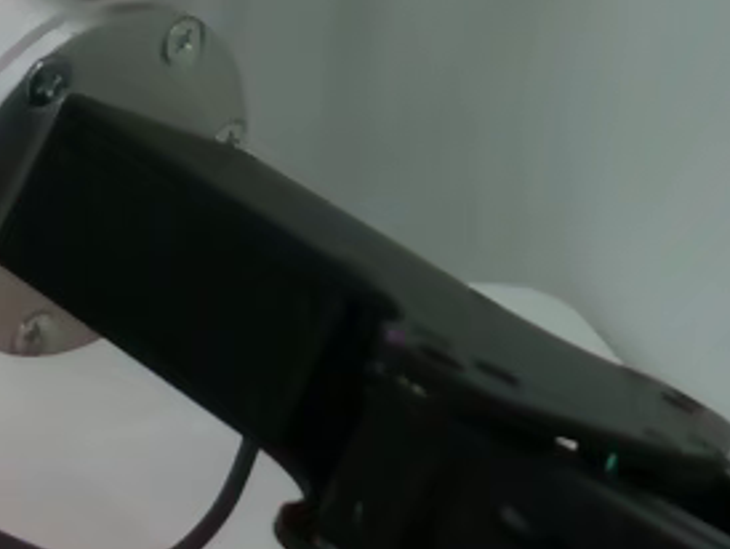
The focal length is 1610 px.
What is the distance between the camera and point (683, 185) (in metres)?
0.649

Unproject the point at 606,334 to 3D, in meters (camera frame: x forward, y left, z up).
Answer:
(0.698, -0.105, -0.026)

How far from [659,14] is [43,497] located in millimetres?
310

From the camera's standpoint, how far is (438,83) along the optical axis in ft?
2.697

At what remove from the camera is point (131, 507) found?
0.592m

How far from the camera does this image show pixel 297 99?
3.152 feet

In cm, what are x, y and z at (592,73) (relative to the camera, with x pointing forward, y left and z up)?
(70.8, -10.1, 8.9)

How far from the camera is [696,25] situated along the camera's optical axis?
0.645 metres

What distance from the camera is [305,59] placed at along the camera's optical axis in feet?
3.132

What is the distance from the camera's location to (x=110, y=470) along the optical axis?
61.0cm

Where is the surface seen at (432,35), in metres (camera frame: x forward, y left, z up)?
(0.828, -0.035, 0.123)

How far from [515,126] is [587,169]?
0.205ft

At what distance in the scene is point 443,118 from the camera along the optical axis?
81.9 cm

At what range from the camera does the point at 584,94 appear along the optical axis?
0.713m
